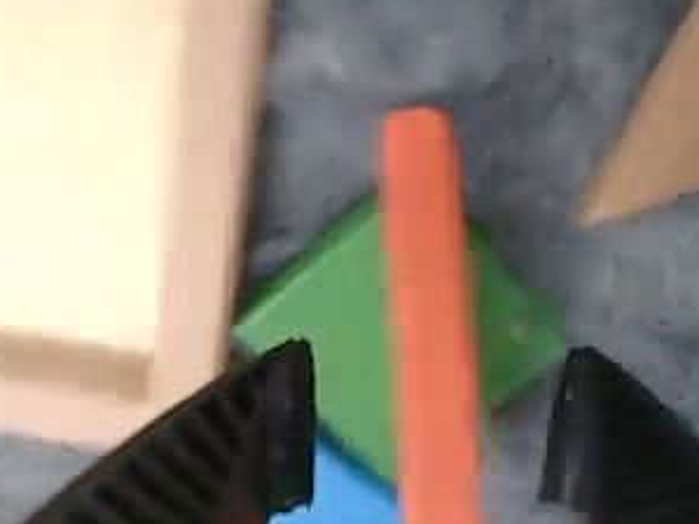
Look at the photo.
1. quick q: the point at (627, 188) under 200 millimetres from the cam?
yes
2. distance camera the point at (674, 104)
Spell it out.
one hundred forty millimetres
3. Estimate depth: the point at (57, 366). Spell it out.
one hundred sixty-two millimetres
4. Compute the depth of the point at (592, 251) in camera coordinates. Spell it out.
one hundred fifty-six millimetres
5. Could you tell me how far apart the point at (543, 405) and the point at (284, 69) really are? Spell it out.
sixty-six millimetres
6. Give the depth of the point at (613, 120) relative to the camera. Spell it out.
one hundred forty-seven millimetres
7. How far is the point at (284, 69) from where the picture was taken? Spell it out.
one hundred forty-seven millimetres
8. What's the distance from my viewpoint to the point at (543, 405)? Spell it out.
one hundred sixty-seven millimetres
